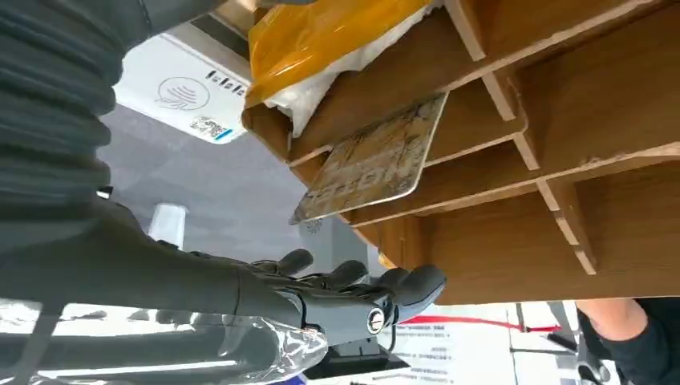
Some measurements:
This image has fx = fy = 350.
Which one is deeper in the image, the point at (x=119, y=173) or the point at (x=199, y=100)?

point at (x=119, y=173)

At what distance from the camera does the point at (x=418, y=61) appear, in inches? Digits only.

4.9

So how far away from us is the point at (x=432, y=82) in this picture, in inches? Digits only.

4.6

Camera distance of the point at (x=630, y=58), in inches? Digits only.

4.7

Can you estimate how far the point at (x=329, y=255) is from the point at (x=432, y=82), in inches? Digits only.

46.5

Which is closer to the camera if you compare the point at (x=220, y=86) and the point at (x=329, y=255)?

point at (x=220, y=86)

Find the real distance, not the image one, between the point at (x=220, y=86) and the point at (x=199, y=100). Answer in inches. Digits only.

0.8

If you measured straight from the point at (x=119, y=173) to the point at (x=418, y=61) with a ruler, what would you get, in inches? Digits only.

100.4

